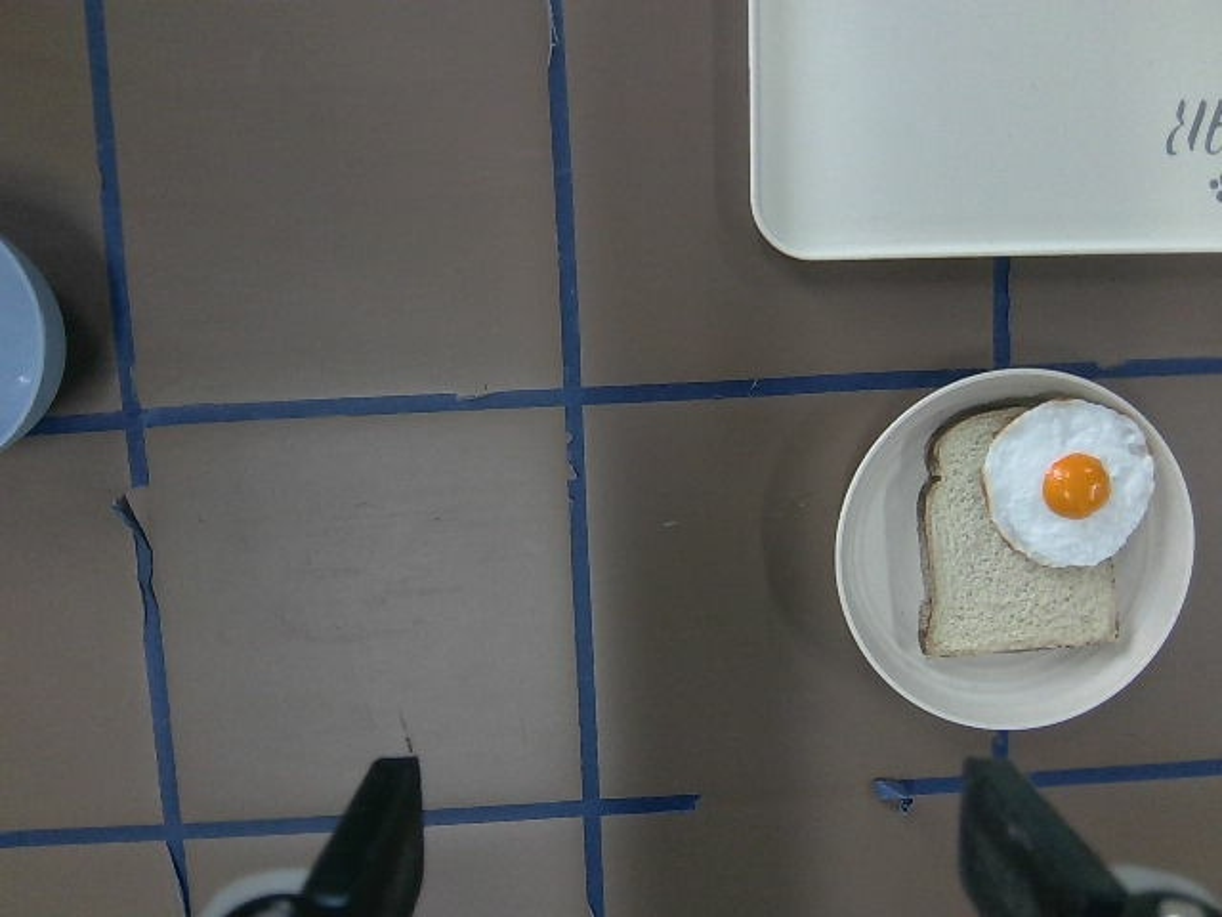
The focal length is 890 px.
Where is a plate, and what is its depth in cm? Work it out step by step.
Pixel: (1045, 686)
Opposite edges: (1014, 369), (1014, 728)
Size in the image = 728 − 369 = 359 px
True size ≈ 19.9 cm
Depth = focal length × true size / size in the image = 890 × 19.9 / 359 = 49.3 cm
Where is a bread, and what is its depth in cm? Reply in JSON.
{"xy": [990, 600], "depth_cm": 48.8}
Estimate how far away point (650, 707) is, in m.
0.510
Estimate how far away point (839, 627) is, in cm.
50.9
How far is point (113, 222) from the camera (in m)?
0.473
